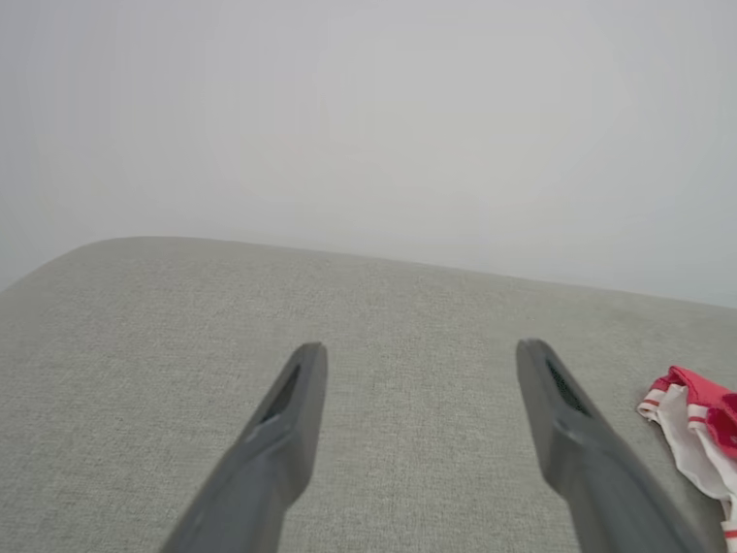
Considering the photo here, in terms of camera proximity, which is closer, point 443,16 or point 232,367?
point 232,367

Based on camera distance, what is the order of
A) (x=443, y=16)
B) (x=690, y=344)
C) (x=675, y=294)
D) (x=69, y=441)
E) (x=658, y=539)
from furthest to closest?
(x=675, y=294), (x=443, y=16), (x=690, y=344), (x=69, y=441), (x=658, y=539)

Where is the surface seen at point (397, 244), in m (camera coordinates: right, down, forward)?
(0.044, -0.048, 0.705)

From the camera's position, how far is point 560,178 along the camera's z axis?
650 millimetres

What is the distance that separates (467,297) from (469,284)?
0.106 feet

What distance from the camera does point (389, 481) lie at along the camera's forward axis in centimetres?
25.7

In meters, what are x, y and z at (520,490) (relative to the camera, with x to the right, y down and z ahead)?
(0.084, 0.119, 0.255)

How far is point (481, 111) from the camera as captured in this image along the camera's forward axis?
0.616m

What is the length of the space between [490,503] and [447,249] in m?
0.487

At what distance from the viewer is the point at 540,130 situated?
0.621m

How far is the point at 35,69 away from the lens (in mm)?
629

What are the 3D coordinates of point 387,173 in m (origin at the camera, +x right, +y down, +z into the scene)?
(0.028, -0.143, 0.660)

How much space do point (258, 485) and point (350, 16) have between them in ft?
1.990

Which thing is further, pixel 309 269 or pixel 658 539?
pixel 309 269

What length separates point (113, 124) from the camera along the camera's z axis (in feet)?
2.151

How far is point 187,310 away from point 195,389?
0.346 feet

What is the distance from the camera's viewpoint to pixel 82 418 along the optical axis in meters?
0.290

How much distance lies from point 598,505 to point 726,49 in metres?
0.733

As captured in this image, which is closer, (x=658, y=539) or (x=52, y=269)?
(x=658, y=539)

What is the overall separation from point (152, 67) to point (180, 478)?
54.2cm

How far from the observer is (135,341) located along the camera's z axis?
359 mm

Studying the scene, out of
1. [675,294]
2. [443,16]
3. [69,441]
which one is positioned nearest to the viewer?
[69,441]

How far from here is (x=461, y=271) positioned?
0.514 m
